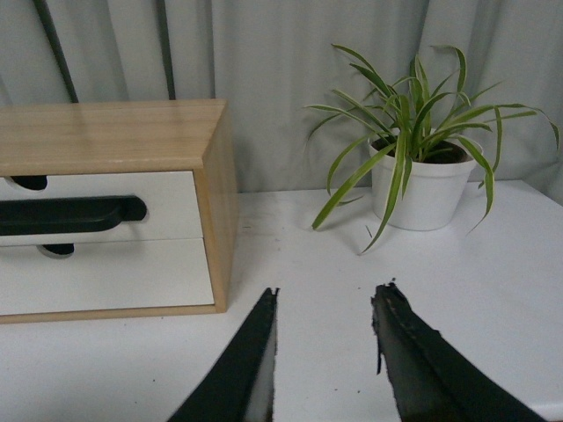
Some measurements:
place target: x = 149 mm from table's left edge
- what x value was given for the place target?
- 149 mm
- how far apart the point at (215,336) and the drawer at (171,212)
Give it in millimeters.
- Around 156 mm.
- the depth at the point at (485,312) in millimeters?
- Around 431 mm.
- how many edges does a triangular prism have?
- 9 edges
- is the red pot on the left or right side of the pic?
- right side, but the pot is white
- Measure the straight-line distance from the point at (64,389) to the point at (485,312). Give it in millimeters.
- 484 mm
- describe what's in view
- A wooden cabinet with white drawer fronts sits on a white surface near a potted leafy plant, with a grey curtain behind and dark gripper fingers at the bottom.
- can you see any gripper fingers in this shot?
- Yes, two dark fingers show at the bottom edge.
